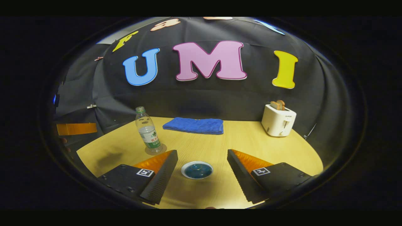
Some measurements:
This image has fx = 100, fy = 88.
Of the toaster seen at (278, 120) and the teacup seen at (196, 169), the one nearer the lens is the teacup.
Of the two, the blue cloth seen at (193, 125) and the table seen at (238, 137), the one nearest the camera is the table.
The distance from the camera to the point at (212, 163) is 0.296 meters.
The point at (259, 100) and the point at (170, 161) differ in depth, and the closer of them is the point at (170, 161).
